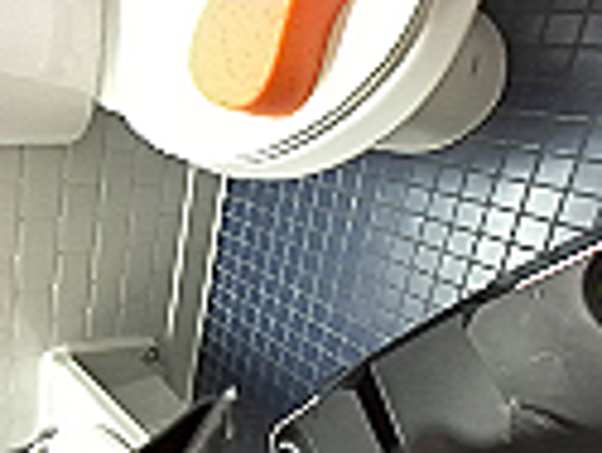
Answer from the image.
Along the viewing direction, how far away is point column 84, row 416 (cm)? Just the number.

84

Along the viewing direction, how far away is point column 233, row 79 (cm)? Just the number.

37

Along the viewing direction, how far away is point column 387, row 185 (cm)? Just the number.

83

